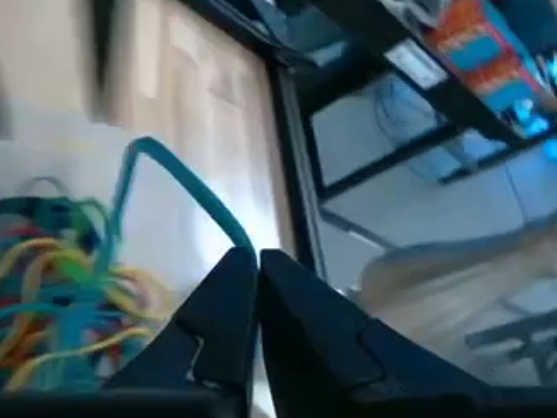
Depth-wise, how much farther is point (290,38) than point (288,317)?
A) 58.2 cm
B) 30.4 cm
A

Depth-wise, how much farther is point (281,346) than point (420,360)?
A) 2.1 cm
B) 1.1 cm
A

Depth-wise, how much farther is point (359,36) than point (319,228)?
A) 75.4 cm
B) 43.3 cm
A

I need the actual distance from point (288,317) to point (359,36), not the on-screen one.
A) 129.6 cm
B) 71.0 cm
A

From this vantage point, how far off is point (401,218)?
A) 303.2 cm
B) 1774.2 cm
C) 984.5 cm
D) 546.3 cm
A

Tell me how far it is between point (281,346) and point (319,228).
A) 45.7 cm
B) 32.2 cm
A

